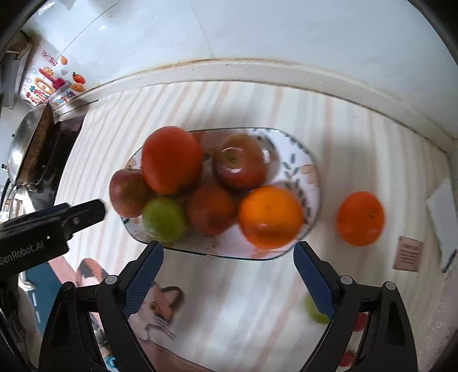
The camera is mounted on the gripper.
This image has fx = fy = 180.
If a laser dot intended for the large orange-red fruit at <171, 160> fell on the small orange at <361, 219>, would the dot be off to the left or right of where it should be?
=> right
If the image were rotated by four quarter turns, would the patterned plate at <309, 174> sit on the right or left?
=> right
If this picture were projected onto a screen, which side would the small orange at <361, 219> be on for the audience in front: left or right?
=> right
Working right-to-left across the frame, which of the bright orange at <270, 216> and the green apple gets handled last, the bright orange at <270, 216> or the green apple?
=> the green apple
